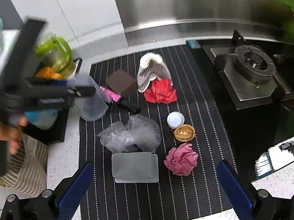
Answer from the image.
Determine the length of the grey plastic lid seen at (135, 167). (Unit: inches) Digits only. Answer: 3.0
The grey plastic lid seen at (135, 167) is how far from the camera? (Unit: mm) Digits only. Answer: 224
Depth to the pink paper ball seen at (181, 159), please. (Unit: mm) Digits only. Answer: 226
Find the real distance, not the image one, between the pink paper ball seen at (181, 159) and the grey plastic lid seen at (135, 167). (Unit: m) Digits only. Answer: 0.074
